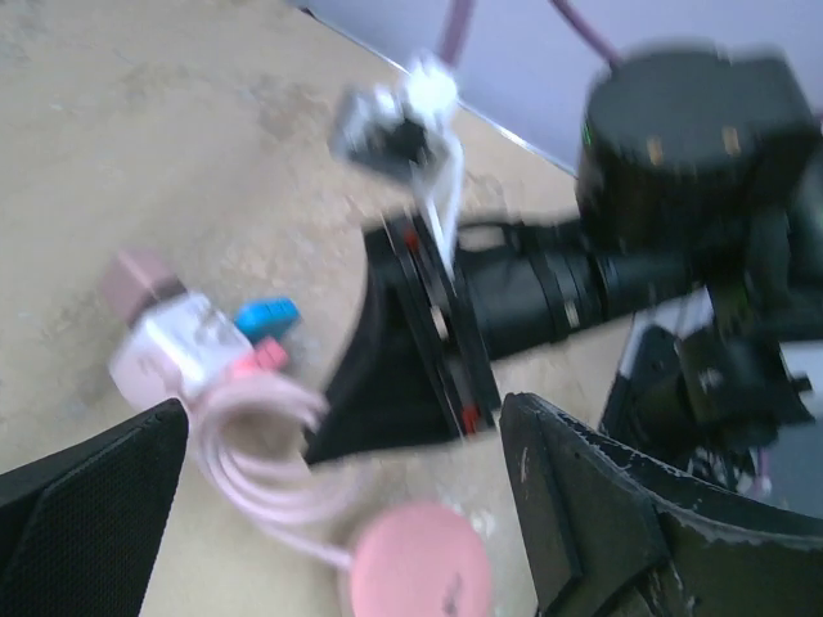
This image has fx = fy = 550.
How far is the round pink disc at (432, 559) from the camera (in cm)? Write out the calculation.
Real size ≈ 9.0 cm
Opposite edges: (352, 559), (488, 559)
Size in pixels = 488 − 352 = 136 px
Depth = focal length × real size ÷ size in pixels = 550 × 9.0 ÷ 136 = 36.4 cm
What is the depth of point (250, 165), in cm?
51.5
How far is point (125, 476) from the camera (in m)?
0.111
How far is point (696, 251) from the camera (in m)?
0.220
